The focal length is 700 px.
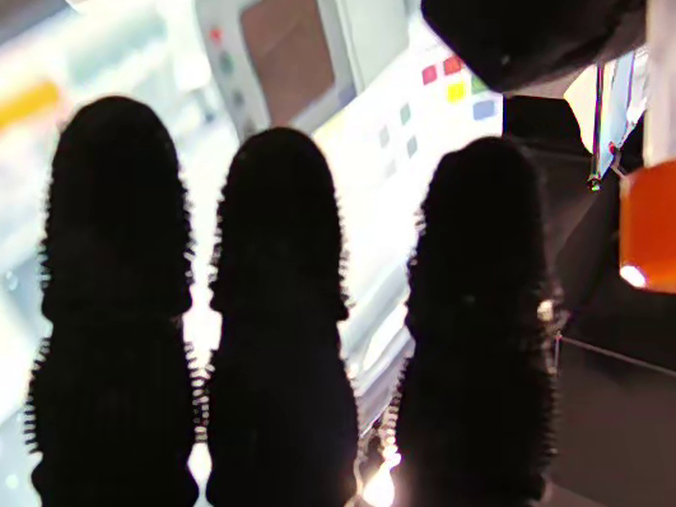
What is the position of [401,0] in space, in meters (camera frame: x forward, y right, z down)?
(1.191, 0.096, -0.406)

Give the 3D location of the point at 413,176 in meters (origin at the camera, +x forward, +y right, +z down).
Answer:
(1.308, 0.130, -0.136)

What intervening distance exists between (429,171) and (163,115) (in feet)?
2.322

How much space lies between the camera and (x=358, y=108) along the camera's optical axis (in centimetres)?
110.5

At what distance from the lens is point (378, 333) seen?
49.89 inches

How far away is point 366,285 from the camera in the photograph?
121.0cm

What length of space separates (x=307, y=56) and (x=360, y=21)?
158mm

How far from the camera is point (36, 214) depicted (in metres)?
0.622

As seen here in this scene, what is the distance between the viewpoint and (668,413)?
120.29 inches

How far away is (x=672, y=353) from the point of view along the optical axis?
3165 mm

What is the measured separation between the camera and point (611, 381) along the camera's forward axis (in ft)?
10.355

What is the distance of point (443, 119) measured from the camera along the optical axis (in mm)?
1372

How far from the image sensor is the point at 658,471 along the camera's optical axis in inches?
116.09

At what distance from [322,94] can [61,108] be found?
0.453 meters

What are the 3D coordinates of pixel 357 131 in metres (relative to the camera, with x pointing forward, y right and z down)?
(1.113, 0.024, -0.185)
